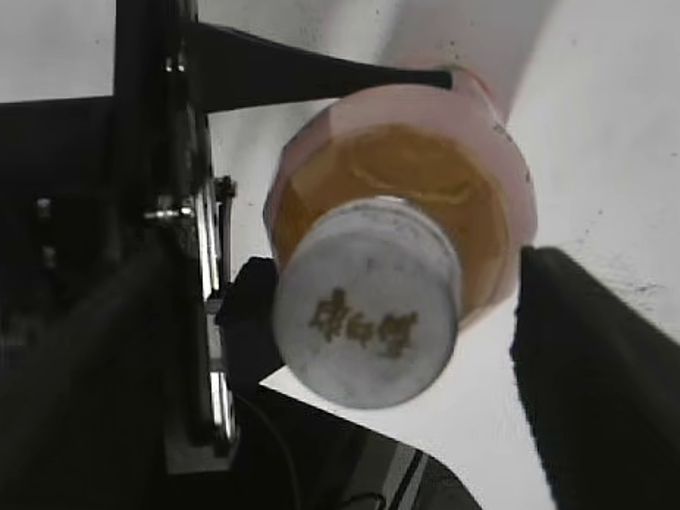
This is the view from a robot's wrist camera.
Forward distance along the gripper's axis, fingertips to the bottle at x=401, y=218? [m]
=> 0.006 m
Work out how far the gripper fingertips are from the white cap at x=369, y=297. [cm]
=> 1.0 cm
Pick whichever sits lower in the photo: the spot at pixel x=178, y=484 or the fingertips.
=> the spot at pixel x=178, y=484
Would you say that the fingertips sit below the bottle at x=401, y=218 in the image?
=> yes
